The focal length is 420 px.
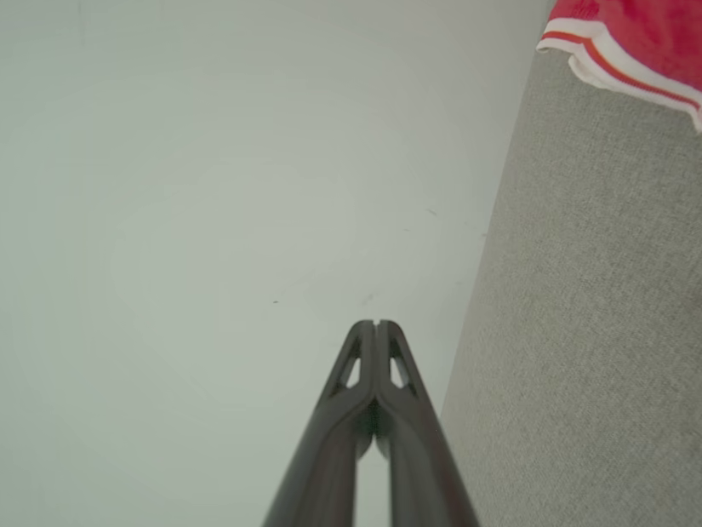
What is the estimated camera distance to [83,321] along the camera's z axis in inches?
16.39

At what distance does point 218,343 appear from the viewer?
42.4cm

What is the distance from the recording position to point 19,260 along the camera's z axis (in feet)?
1.309

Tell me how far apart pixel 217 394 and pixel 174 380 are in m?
0.045

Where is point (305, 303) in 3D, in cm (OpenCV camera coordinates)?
(-4.4, 3.9, 40.9)

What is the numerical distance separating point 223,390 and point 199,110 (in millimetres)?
270

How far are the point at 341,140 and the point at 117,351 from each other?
0.301m

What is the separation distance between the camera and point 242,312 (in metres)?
0.413

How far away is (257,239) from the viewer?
39.1 cm

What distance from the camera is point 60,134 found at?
0.368 meters

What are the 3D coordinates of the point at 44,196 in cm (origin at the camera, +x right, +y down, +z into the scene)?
(-26.9, -5.9, 38.2)

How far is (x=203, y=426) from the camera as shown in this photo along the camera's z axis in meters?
0.451

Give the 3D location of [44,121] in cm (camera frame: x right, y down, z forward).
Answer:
(-25.7, -12.0, 36.5)

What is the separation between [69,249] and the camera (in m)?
0.396

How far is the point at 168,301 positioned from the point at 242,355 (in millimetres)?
87

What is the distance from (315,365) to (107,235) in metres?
0.227

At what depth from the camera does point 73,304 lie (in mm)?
411

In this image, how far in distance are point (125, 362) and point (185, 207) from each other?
175mm
